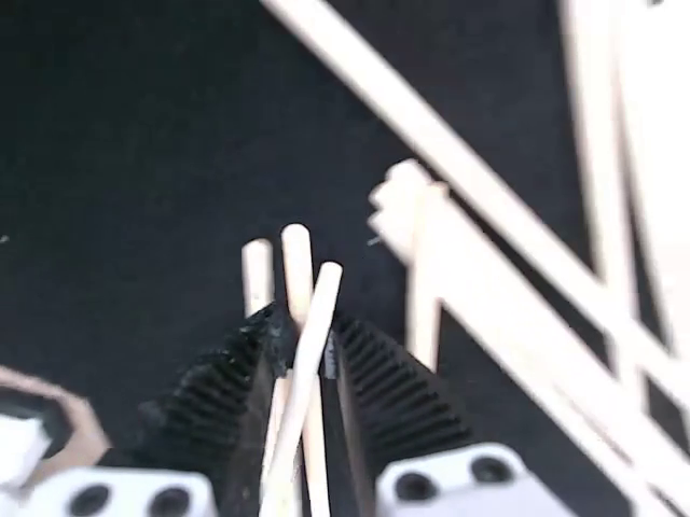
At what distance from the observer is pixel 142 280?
0.129 m

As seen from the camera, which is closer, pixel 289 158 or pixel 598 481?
pixel 289 158

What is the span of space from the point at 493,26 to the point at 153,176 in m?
0.084

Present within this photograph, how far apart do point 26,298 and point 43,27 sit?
0.224 feet

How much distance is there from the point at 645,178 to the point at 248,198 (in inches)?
3.84

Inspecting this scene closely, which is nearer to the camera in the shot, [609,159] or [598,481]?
[609,159]

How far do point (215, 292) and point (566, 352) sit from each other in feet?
0.333

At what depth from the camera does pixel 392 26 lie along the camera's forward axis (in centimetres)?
10.5

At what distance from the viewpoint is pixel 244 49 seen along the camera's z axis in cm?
10.6

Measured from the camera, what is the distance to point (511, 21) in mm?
106

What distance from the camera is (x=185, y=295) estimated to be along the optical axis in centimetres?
13.1

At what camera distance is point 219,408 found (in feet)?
0.305

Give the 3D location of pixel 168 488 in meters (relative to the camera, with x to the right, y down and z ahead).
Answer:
(-0.025, 0.035, 0.072)

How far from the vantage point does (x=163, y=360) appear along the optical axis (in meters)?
0.140

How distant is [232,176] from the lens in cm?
11.8

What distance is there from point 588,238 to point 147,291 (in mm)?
116

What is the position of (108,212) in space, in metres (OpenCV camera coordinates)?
(-0.057, -0.010, 0.121)

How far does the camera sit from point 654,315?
0.455 ft

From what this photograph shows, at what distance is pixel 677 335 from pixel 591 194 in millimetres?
55

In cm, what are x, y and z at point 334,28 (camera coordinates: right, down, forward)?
(-0.1, -4.8, 10.5)
